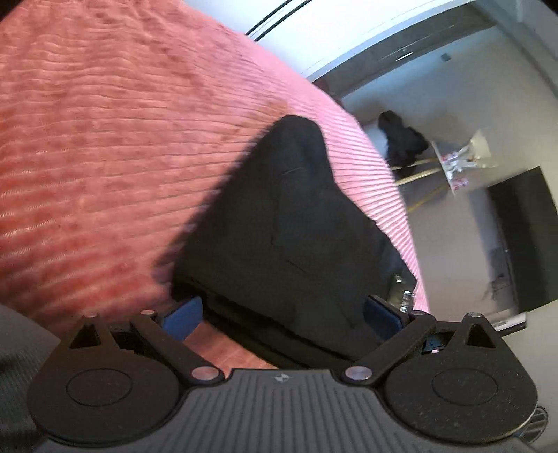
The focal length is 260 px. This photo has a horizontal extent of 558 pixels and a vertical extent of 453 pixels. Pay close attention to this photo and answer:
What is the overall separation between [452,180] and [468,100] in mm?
928

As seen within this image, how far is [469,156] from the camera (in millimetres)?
1468

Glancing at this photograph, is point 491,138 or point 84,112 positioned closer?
point 84,112

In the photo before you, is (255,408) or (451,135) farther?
(451,135)

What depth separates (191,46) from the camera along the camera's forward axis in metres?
0.283

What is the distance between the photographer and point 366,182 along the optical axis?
1.920 feet

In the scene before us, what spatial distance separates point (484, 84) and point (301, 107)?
235.7 centimetres

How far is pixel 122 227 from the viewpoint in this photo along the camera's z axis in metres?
0.163

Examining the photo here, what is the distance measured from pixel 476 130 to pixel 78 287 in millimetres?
2469

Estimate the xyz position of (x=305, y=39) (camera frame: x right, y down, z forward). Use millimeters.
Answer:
(98, -1067, 1109)

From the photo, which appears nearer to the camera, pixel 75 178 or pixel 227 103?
pixel 75 178

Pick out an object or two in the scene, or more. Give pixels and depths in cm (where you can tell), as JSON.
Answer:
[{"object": "dark screen", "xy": [523, 237]}, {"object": "black pants", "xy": [279, 227]}, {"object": "side table", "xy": [453, 167], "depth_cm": 153.5}, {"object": "pink ribbed bedspread", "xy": [105, 157], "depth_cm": 16.9}]

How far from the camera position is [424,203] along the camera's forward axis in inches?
75.96

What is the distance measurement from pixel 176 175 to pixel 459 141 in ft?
7.509

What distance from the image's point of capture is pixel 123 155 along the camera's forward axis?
0.602ft

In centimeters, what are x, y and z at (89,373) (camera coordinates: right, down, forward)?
(-5.4, 3.7, 5.0)

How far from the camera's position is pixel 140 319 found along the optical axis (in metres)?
0.088

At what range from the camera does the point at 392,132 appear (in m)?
1.807
